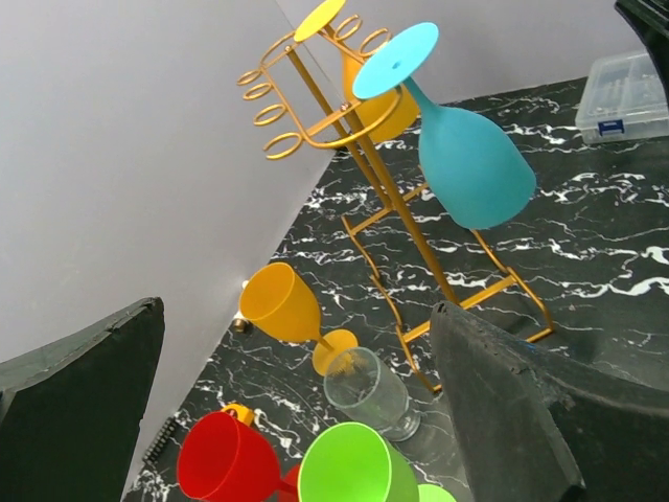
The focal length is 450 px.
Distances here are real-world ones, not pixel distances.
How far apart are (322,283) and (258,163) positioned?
27.6 centimetres

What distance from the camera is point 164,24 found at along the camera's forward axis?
707 mm

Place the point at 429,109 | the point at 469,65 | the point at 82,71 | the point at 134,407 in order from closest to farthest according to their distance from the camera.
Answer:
the point at 134,407 < the point at 429,109 < the point at 82,71 < the point at 469,65

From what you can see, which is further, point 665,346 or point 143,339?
point 665,346

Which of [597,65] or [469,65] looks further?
[469,65]

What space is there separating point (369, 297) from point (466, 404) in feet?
1.846

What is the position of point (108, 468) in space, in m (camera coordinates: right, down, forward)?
(-0.055, 0.053, 0.105)

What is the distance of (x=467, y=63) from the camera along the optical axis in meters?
0.801

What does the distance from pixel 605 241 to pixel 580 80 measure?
0.328 metres

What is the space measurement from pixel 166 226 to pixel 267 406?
1.086ft

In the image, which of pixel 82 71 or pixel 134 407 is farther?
pixel 82 71

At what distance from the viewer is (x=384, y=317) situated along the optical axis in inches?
25.37

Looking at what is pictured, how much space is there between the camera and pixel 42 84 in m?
0.586

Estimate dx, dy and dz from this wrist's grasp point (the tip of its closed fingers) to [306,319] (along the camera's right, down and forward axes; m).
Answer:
(-0.022, 0.065, 0.407)

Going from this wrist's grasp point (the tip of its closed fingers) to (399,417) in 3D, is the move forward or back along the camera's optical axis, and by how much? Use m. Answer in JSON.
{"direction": "forward", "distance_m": 0.341}

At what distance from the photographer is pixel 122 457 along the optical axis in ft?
0.375

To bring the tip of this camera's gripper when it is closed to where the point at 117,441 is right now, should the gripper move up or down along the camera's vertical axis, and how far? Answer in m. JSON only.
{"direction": "down", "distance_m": 0.029}

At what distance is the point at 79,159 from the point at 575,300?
0.671 metres

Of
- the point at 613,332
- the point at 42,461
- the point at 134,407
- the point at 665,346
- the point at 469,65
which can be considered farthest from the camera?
the point at 469,65

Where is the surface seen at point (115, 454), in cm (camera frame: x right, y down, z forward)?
(-5.5, 5.1, 10.9)

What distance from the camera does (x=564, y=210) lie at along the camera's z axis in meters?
0.598

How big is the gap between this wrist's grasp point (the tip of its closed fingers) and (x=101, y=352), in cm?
6.3

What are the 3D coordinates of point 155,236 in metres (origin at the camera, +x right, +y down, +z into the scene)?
(-0.292, -0.023, 0.716)

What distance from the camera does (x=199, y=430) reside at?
46.6cm

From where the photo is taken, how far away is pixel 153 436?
72.8 centimetres

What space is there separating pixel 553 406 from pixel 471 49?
0.807 m

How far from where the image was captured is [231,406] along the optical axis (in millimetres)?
667
